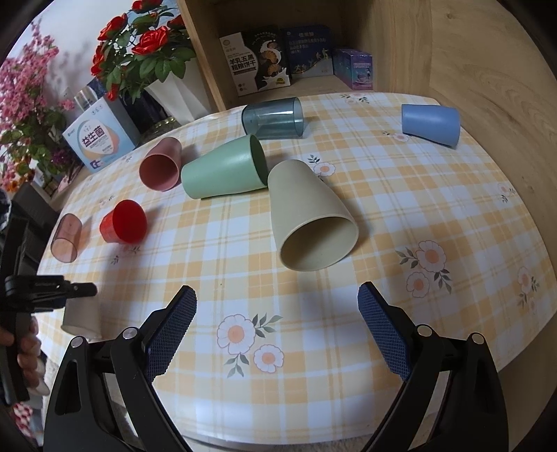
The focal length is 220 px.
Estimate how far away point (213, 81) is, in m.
0.378
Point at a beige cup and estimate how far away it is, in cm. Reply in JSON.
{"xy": [310, 216], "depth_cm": 15.9}
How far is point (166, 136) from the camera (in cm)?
47.8
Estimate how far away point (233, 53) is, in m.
0.466
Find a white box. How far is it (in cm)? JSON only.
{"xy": [99, 143], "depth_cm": 51.8}
